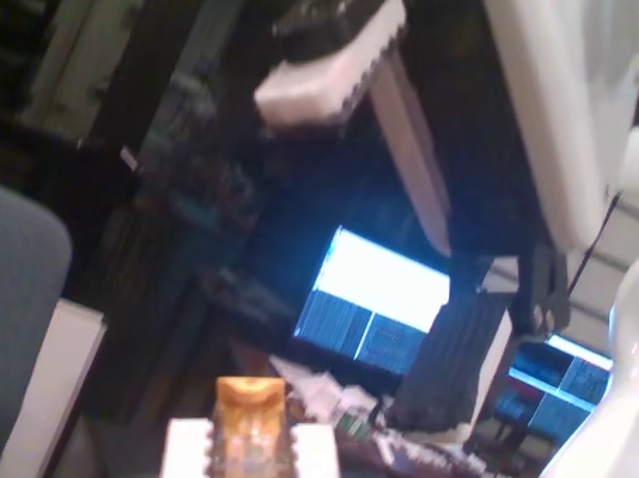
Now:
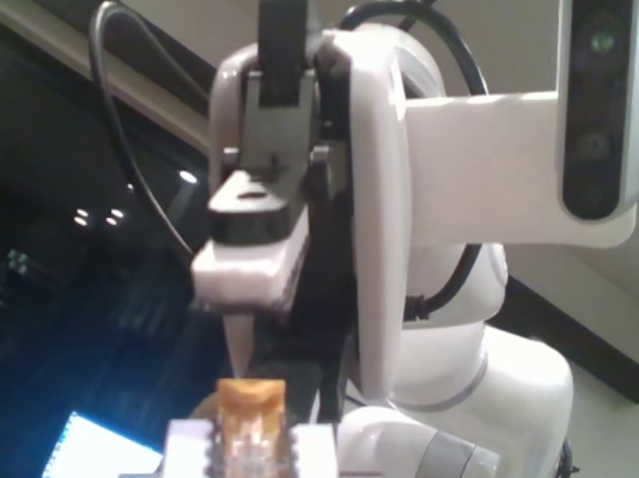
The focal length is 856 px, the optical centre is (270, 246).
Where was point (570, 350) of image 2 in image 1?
out of view
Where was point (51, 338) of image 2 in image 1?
[314, 155]
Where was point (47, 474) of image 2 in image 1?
[317, 286]
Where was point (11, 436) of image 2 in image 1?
[283, 248]
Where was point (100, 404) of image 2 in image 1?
[362, 218]
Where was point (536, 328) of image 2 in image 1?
out of view
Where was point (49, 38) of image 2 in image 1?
out of view
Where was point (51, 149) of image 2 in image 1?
out of view
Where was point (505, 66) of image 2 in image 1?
out of view
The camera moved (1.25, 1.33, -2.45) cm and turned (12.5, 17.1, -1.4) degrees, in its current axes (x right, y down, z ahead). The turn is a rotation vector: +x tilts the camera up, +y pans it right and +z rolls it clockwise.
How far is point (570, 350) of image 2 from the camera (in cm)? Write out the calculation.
In image 1: out of view, so can't triangulate
Estimated depth ≈ 327.9 cm
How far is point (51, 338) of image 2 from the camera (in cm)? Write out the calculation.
In image 1: (314, 155)
Lens distortion: small
Without the rotation = (314, 155) rotated by (-12.5, -17.1, 1.4) degrees = (53, 342)
Disparity in y = 342 - 338 = 4 px, too small to triangulate
Estimated depth ≈ 303.0 cm
